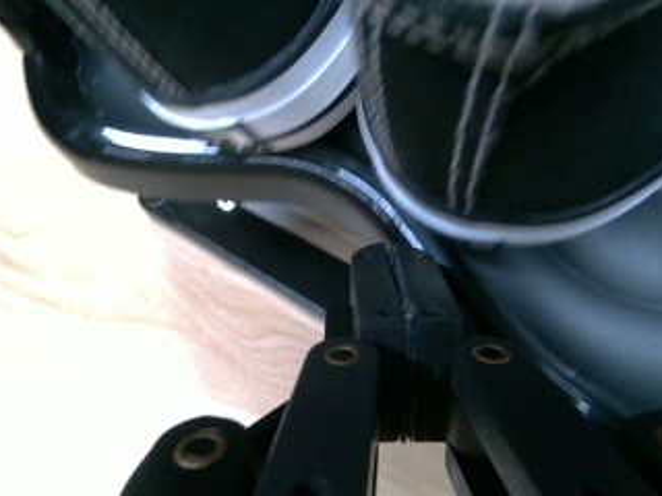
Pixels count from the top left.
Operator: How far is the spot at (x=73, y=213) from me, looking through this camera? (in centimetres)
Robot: 27 centimetres
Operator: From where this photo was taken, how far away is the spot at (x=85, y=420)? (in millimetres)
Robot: 214 millimetres
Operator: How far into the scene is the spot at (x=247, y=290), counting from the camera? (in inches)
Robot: 9 inches
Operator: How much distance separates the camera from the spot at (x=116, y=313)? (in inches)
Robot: 9 inches
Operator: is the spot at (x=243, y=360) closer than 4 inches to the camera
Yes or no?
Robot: no
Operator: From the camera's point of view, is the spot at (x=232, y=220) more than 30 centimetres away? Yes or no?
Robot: no
